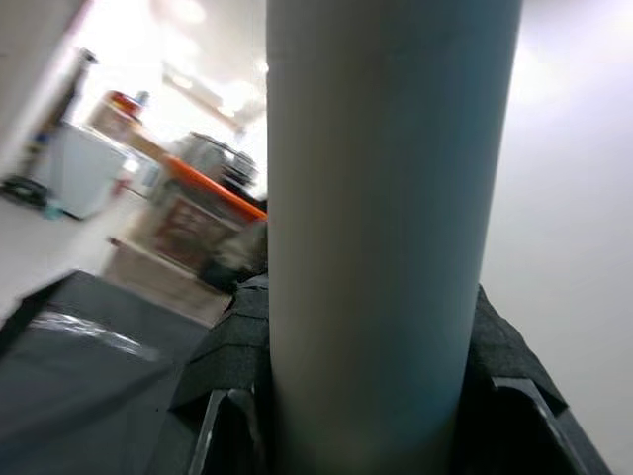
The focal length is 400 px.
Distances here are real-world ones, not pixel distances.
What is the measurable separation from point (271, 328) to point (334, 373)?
13 millimetres

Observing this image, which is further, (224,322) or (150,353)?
(150,353)

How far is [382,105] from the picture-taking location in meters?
0.06

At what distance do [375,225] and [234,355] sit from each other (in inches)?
1.15

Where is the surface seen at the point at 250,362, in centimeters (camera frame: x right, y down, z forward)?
(-1.0, 1.9, 6.0)

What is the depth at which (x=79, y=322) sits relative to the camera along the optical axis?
57.2 centimetres

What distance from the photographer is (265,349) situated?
6.4 centimetres

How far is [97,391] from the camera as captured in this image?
18.00 inches

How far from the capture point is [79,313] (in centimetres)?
60.0

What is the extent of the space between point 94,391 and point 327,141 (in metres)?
0.51

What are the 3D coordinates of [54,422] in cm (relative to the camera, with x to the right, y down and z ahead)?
(-25.5, 17.8, 38.5)

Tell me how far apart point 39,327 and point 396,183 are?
59.8 centimetres

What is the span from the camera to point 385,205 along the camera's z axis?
0.06 m

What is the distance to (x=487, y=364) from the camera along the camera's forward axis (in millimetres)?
60

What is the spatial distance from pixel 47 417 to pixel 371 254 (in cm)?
45.6

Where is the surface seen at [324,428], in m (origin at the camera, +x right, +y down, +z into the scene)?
(0.001, 0.028, 0.059)

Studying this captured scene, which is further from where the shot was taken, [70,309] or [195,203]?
[195,203]

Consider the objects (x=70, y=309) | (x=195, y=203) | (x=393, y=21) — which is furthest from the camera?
(x=195, y=203)

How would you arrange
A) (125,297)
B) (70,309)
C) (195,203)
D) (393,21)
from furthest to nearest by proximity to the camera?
(195,203)
(125,297)
(70,309)
(393,21)

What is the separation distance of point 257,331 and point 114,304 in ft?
2.47

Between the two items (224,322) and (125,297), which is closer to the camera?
(224,322)

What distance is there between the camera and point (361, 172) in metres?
0.06

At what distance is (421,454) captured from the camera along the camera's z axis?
0.06 m
